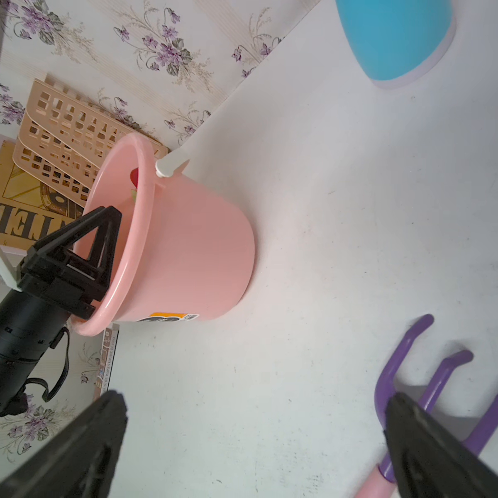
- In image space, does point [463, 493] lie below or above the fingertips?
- Point [463, 493] appears below the fingertips in the shot.
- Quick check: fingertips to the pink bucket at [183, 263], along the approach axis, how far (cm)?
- Roughly 19.5 cm ahead of the tips.
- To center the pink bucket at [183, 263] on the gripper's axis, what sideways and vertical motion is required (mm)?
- Move 71 mm to the left and 59 mm down.
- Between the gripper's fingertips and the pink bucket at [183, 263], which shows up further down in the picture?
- The gripper's fingertips are further down in the picture.
